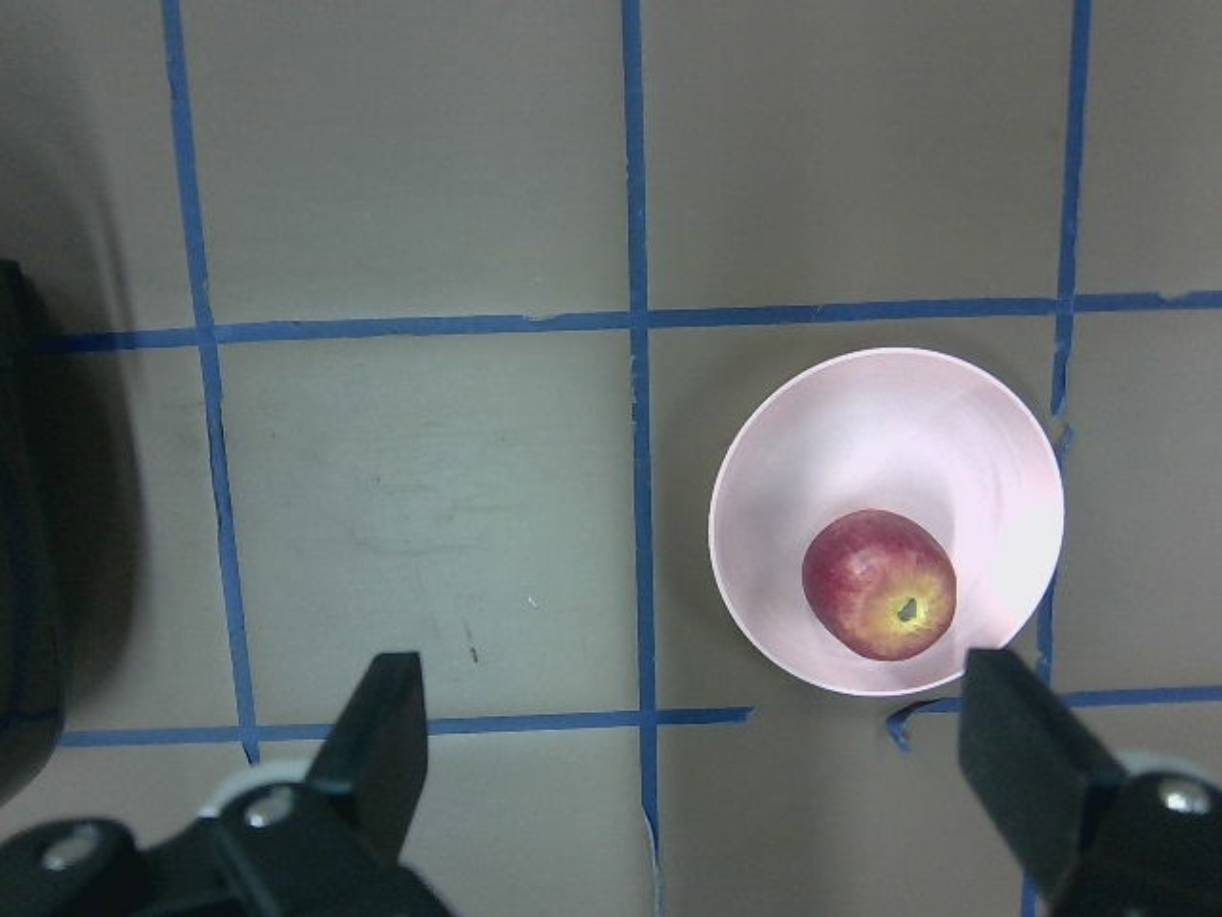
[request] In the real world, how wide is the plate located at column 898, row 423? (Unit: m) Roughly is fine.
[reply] Close to 0.20 m.
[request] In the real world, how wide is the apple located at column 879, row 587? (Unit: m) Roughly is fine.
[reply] Close to 0.08 m.
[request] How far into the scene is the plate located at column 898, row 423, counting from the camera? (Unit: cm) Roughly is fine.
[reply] Maybe 50 cm.
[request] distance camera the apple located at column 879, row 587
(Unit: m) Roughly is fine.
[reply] I'd estimate 0.45 m.
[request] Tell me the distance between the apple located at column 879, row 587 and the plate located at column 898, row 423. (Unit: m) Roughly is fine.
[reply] Around 0.10 m.
